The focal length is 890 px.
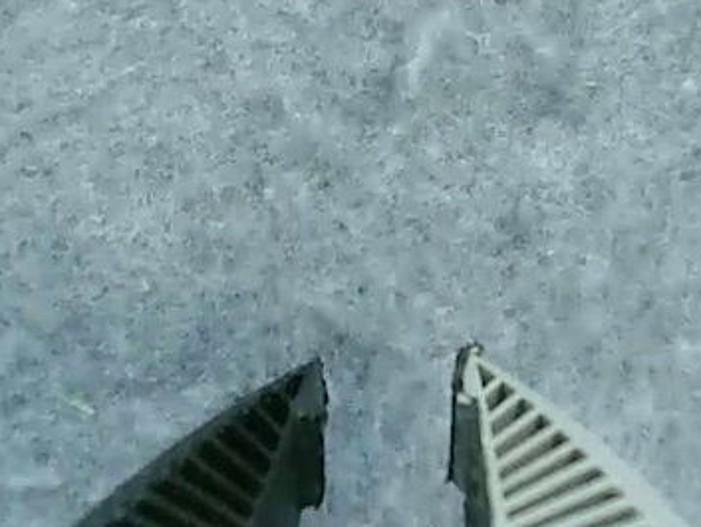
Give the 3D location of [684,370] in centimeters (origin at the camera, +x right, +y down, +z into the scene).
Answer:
(5.1, 1.6, 13.5)

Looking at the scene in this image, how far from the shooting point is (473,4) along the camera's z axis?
5.89 inches

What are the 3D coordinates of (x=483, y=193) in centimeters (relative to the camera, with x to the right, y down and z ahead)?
(2.1, -1.1, 14.3)

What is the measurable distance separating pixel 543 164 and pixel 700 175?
25mm

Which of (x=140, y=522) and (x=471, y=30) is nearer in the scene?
(x=140, y=522)

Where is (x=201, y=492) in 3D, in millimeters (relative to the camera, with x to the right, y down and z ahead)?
(-17, 26, 104)

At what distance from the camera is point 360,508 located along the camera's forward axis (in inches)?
5.38

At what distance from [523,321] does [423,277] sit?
17mm

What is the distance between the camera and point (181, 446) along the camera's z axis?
11.2 centimetres

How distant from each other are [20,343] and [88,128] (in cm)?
3.7

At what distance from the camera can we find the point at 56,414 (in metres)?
0.14

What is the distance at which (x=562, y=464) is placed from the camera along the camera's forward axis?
0.11 meters

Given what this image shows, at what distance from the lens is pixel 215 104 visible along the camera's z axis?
15.1cm

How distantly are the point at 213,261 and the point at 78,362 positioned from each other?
2.7cm

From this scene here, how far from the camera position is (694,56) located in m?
0.14

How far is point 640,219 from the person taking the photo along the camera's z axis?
5.51 inches

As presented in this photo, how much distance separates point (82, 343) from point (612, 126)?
0.303 ft

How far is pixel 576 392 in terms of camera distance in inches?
5.36

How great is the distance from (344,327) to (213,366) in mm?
22

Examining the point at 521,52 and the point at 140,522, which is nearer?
the point at 140,522
